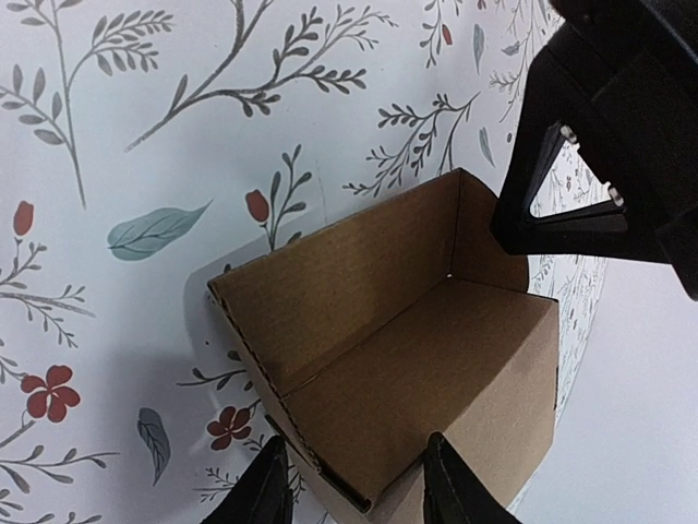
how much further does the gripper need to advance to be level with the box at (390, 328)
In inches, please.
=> 2.2 inches.
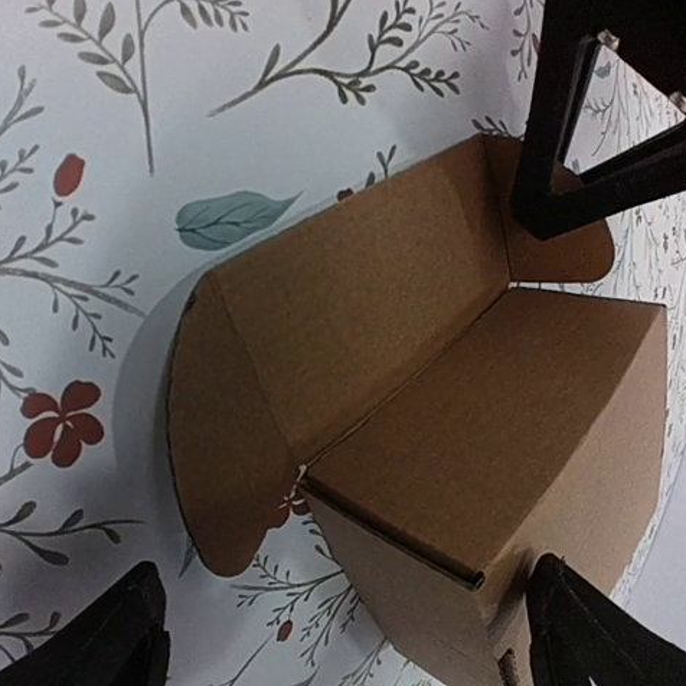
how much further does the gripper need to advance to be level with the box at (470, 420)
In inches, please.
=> 1.5 inches.
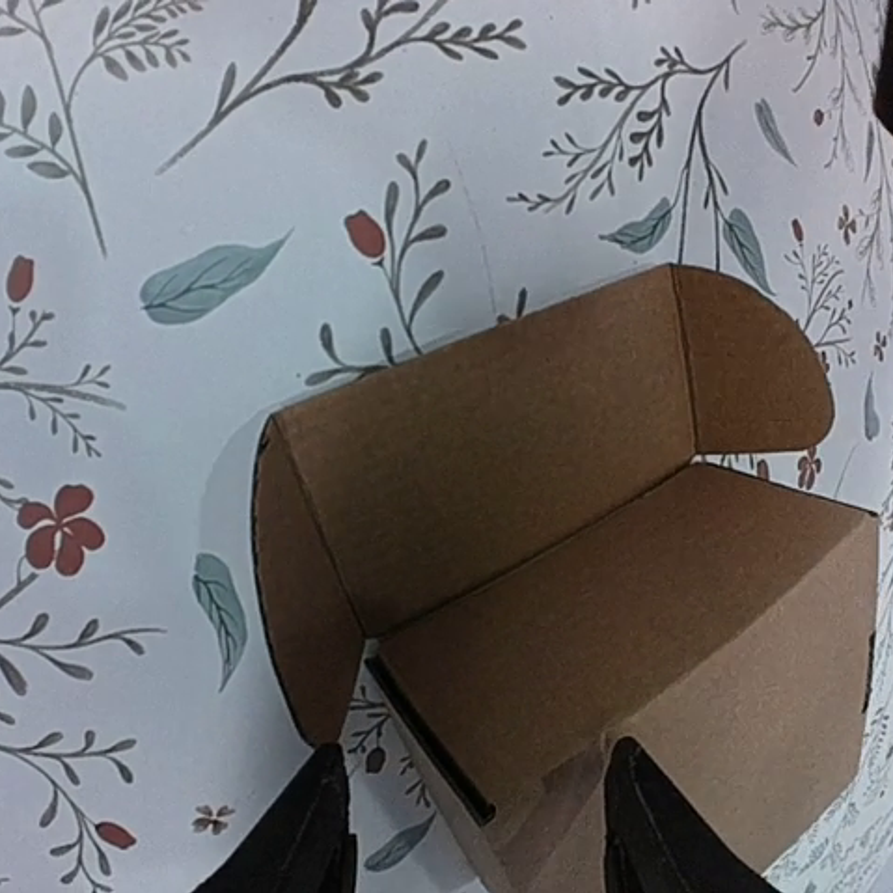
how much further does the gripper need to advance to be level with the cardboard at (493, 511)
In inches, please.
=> 2.4 inches.
